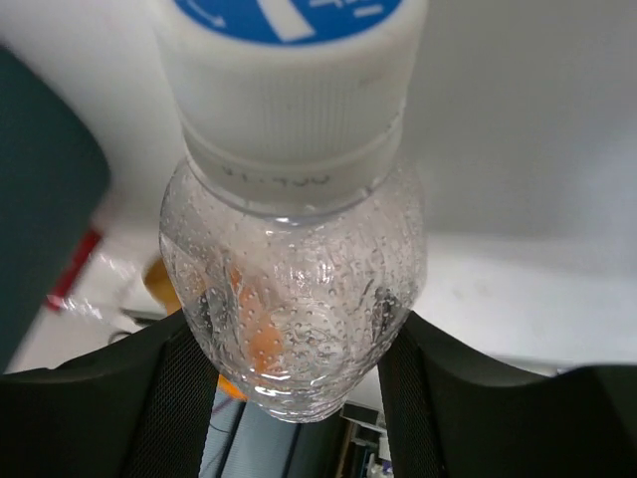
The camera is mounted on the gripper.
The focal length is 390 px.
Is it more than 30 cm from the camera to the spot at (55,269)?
No
